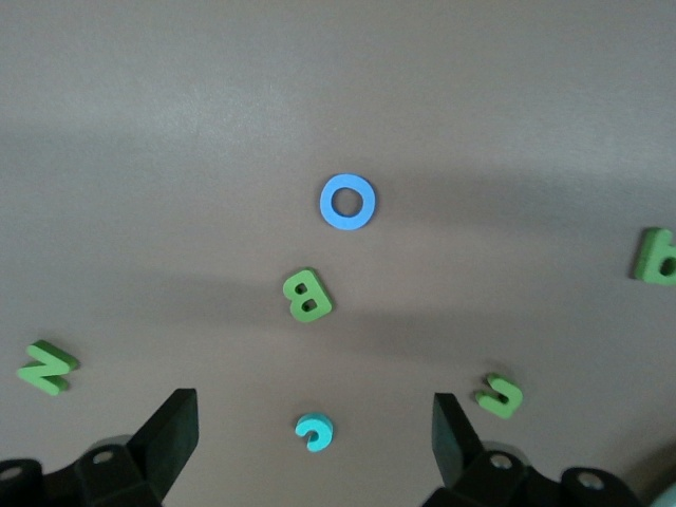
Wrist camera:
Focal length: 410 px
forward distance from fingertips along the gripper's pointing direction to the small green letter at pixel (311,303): 103 millimetres
